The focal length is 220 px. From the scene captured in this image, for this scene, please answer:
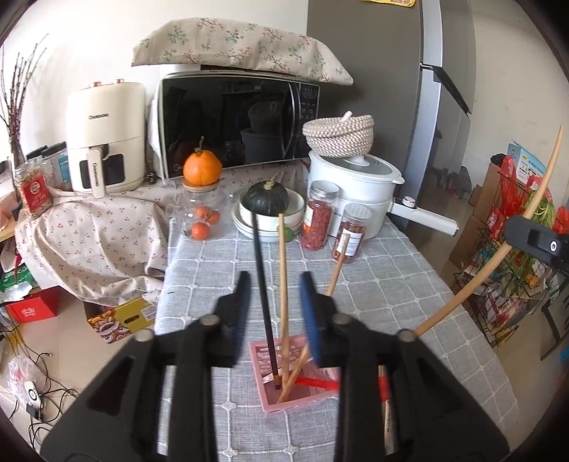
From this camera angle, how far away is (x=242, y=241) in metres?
0.485

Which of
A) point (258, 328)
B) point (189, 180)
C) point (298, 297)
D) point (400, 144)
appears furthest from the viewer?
point (400, 144)

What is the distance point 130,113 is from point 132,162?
0.127m

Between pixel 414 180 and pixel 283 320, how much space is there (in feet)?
1.968

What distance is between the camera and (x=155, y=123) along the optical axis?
1.340 feet

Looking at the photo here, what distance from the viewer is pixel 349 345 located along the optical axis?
0.066m

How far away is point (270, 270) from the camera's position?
41.8cm

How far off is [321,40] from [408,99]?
0.462 m

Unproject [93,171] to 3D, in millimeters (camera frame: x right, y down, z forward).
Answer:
(-395, -113, 346)

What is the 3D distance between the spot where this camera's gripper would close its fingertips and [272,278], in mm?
279

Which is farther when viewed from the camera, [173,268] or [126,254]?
[126,254]

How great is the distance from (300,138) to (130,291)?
2.195 feet

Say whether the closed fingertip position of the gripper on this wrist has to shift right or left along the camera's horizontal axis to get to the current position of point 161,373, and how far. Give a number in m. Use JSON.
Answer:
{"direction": "left", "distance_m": 0.042}

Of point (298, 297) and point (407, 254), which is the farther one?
point (407, 254)

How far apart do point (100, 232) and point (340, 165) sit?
23.11 inches

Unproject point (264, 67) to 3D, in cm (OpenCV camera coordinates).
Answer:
(-2.5, -38.0, 43.6)

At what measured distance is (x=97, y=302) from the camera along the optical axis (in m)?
0.435

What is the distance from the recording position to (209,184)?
0.435m

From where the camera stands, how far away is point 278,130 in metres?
0.577

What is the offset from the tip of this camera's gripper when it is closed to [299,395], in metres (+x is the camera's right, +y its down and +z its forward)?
(0.032, 0.184, 0.082)

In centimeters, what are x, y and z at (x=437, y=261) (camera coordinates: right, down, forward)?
(87.5, 20.3, 92.1)

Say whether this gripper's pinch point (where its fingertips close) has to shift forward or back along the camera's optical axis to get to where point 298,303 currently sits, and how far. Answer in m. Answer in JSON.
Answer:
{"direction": "forward", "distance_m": 0.225}

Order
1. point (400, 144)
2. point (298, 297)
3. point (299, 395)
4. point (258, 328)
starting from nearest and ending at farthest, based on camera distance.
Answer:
1. point (299, 395)
2. point (258, 328)
3. point (298, 297)
4. point (400, 144)

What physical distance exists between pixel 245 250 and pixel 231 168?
0.234m

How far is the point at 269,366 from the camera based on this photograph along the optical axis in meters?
0.229

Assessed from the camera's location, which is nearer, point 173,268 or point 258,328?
point 258,328

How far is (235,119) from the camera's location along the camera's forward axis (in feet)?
1.612
